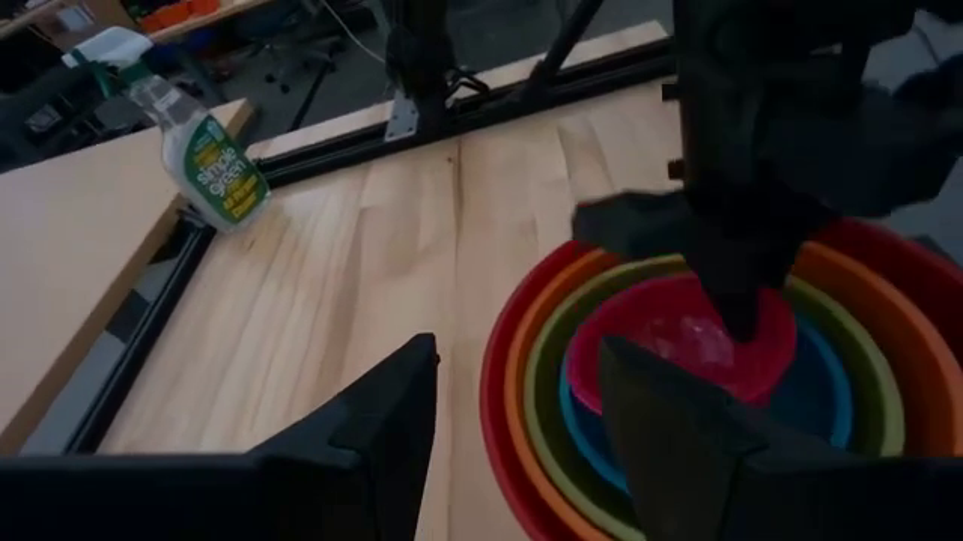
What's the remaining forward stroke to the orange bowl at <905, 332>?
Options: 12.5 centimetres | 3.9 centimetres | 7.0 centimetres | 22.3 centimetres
12.5 centimetres
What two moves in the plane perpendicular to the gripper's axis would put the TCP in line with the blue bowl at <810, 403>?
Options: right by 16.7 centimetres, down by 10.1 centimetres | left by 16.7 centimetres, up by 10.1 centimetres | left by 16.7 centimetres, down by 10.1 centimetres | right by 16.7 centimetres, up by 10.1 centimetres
right by 16.7 centimetres, down by 10.1 centimetres
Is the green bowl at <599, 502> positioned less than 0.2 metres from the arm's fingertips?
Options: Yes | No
Yes
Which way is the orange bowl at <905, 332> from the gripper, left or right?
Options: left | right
right
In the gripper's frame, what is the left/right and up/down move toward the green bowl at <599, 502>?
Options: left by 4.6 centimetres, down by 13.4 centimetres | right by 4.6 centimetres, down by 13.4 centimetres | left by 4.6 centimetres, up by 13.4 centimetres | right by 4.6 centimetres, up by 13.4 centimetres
right by 4.6 centimetres, down by 13.4 centimetres
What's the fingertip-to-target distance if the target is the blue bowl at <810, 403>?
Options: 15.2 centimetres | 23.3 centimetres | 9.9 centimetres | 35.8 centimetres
23.3 centimetres
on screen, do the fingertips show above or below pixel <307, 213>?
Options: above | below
below
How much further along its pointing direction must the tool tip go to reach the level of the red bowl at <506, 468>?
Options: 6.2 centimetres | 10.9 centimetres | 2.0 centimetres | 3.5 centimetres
10.9 centimetres
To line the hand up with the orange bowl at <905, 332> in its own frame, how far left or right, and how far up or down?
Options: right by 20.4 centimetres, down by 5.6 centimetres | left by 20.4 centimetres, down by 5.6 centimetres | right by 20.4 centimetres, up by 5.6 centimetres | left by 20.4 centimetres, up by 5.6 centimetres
right by 20.4 centimetres, down by 5.6 centimetres
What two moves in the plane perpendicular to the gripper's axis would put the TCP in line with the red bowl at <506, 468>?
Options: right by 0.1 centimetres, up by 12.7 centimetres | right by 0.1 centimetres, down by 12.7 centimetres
right by 0.1 centimetres, down by 12.7 centimetres
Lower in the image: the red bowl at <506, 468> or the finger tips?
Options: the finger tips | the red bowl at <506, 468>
the red bowl at <506, 468>
